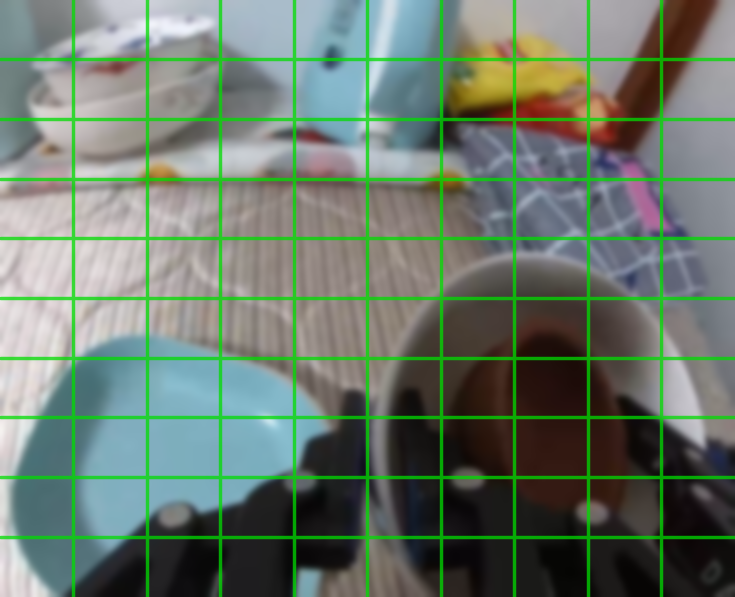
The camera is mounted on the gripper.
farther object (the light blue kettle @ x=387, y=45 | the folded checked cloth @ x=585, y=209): folded checked cloth
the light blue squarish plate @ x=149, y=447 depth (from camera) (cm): 18
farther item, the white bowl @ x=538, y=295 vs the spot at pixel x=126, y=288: spot at pixel x=126, y=288
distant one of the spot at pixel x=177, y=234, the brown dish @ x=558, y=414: spot at pixel x=177, y=234
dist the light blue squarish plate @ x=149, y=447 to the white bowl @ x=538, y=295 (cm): 20
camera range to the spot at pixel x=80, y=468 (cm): 16
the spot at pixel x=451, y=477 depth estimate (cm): 8
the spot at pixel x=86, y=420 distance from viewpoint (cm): 17
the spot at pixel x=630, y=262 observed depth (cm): 32
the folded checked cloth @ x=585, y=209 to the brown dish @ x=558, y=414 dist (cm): 28
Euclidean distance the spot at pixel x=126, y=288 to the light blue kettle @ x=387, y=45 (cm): 25
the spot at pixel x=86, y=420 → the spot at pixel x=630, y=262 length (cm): 44
